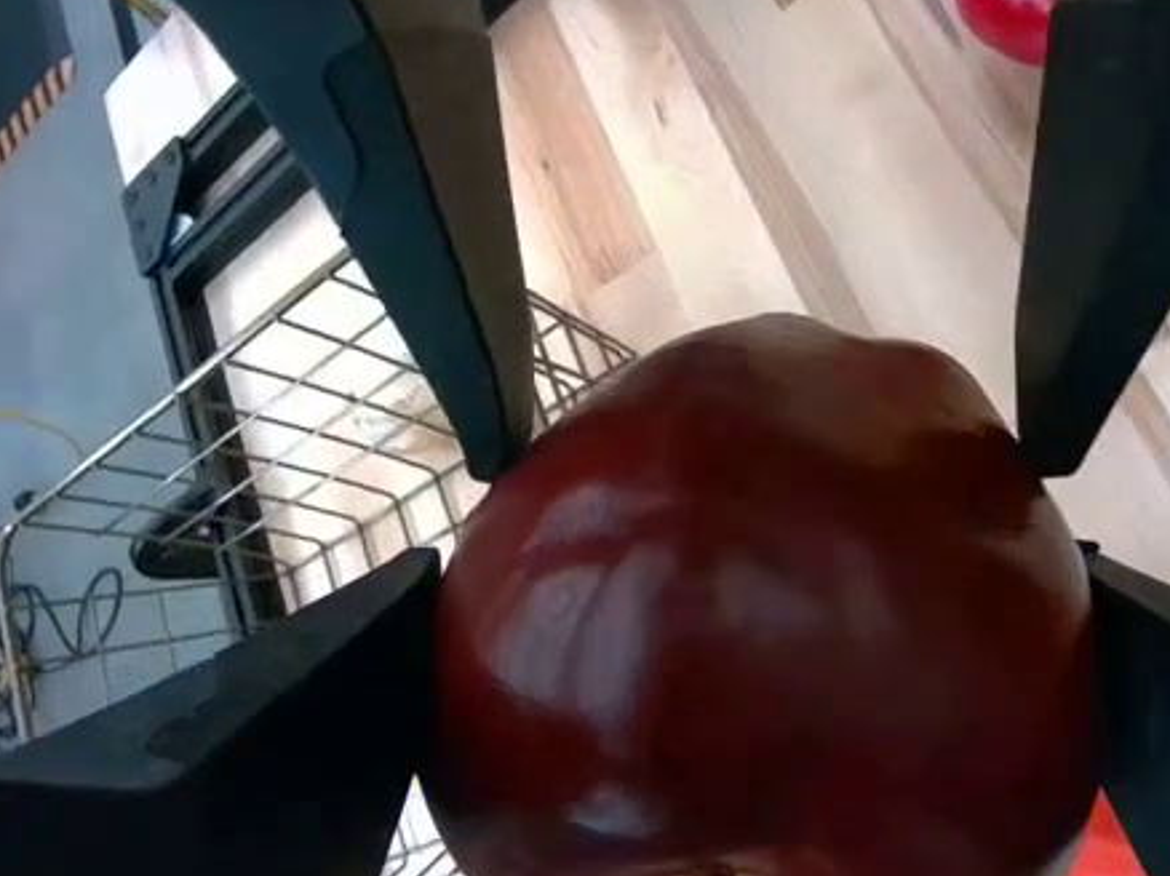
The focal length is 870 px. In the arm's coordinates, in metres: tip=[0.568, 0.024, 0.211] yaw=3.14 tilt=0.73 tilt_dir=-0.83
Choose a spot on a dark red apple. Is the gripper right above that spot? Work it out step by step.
Dark red apple: pixel (765, 698)
Where the gripper would land: (749, 586)
Error right in the picture ≈ 0.018 m
Error up in the picture ≈ -0.009 m
Picture right, in the arm's axes = (cos(yaw), sin(yaw)) = (cos(3.14), sin(3.14)) = (-1.000, 0.002)
Picture up, in the arm's axes = (-sin(yaw), cos(yaw)) = (-0.002, -1.000)
Move = error right · picture right + error up · picture up = 0.018 · (-1.000, 0.002) + (-0.009) · (-0.002, -1.000) = (-0.018, 0.009) m
Target = tip + move = (0.568, 0.024) + (-0.018, 0.009) = (0.550, 0.033) m
Distance to move = √((-0.018)² + 0.009²) = 0.02012 m
Lined up (within 0.02 m)? 0.02012 ≥ 0.02, so no
